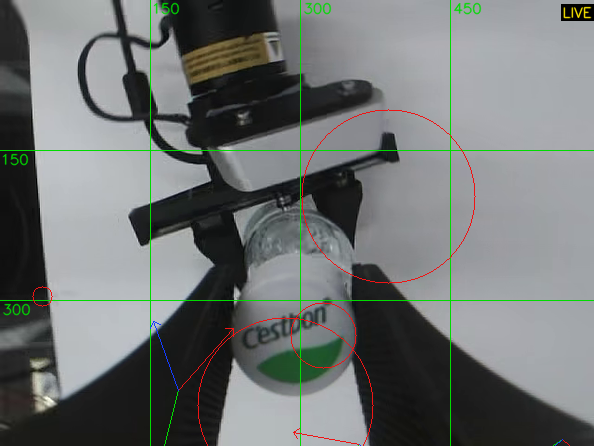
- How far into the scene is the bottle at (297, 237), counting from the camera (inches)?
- Its depth is about 9.0 inches.
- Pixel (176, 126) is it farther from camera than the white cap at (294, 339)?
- Yes
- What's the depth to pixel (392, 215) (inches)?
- About 13.5 inches from the camera.
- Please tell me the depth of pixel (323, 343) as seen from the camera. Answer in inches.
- Approximately 4.0 inches.
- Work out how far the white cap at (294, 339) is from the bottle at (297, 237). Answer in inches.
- Close to 5.0 inches.
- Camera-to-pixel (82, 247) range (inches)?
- Maybe 12.7 inches.
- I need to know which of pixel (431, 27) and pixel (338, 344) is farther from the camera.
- The more distant is pixel (431, 27).
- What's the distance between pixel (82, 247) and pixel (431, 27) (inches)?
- Best guess: 11.8 inches.
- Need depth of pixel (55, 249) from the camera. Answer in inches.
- About 12.6 inches from the camera.
